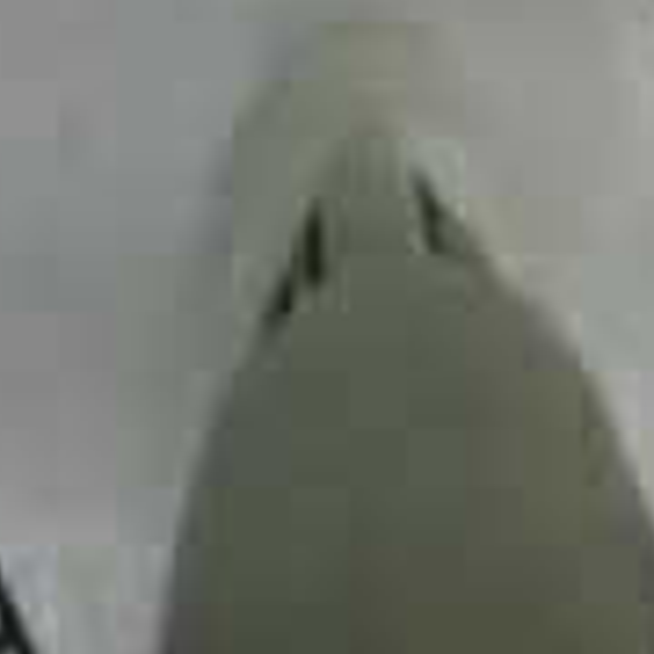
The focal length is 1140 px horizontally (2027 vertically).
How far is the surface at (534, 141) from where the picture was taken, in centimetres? Around 14.5 cm.
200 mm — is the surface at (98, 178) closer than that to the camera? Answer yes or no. yes
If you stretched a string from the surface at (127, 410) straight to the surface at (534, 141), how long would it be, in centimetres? Around 5.6 cm.
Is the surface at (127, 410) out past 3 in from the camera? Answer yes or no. yes
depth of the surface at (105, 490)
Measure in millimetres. About 153 mm from the camera.
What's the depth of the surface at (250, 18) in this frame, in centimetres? About 14.0 cm from the camera.
